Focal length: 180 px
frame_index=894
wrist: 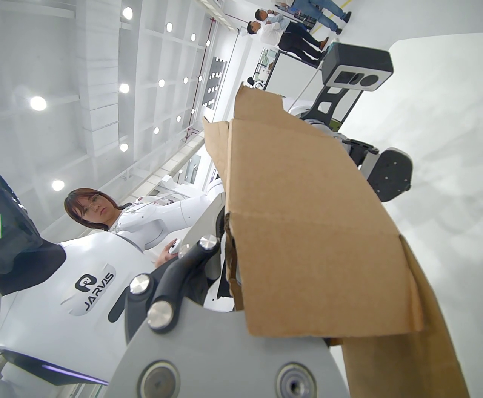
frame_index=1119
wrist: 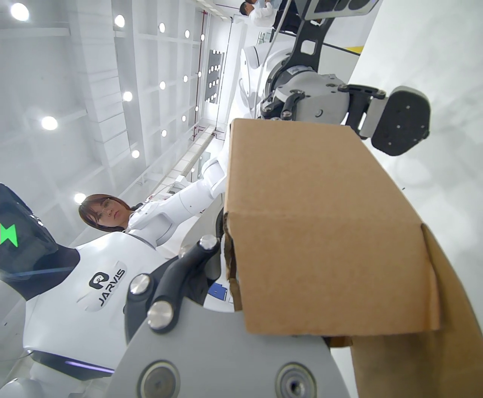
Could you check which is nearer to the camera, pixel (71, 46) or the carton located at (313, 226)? The carton located at (313, 226) is the nearer one.
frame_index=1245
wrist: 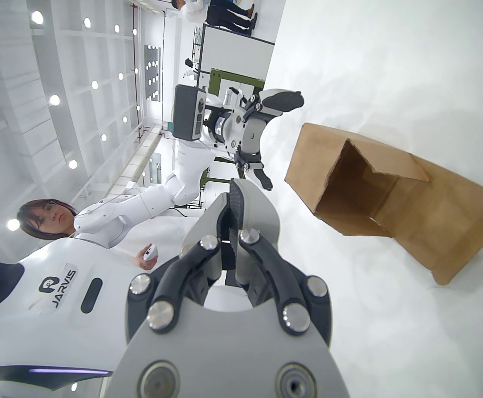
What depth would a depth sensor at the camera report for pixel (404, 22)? Looks like 16.7 centimeters.
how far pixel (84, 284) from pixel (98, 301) Approximately 4.5 centimeters.
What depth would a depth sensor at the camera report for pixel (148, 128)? That's 612.4 centimeters.
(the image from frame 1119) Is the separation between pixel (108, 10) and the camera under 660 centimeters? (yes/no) Yes.
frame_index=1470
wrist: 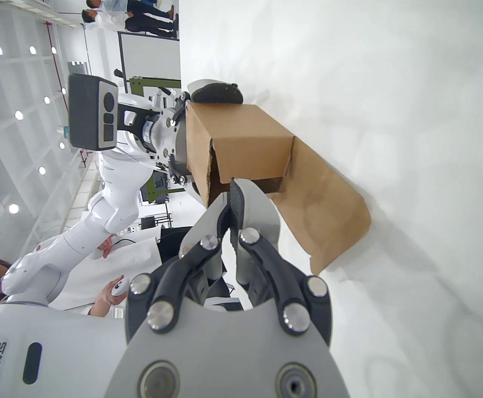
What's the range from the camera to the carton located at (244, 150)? Around 14.6 centimeters.
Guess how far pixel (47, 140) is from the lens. Roughly 439.4 centimeters.
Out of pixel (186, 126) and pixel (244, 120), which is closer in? Pixel (244, 120) is nearer.
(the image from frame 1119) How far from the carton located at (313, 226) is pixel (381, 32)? Close to 53.9 centimeters.
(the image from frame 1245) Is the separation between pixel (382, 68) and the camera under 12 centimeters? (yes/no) No.
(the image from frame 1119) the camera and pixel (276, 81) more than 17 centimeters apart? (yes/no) Yes.
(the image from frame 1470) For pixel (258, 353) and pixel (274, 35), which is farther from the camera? I'd go with pixel (274, 35).
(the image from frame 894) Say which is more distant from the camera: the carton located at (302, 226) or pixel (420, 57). Pixel (420, 57) is further away.
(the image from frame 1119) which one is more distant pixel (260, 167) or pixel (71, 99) It's pixel (71, 99).
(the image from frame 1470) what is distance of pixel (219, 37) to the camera Approximately 26.7 centimeters.
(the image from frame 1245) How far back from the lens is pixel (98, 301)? Maybe 33.8 centimeters.
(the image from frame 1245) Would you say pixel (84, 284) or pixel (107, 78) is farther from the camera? Pixel (107, 78) lies farther out.
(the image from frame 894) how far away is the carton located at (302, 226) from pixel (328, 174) Straight line: 3.3 centimeters.
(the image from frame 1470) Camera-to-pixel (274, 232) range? Pixel (274, 232) sits about 9.6 centimeters away.
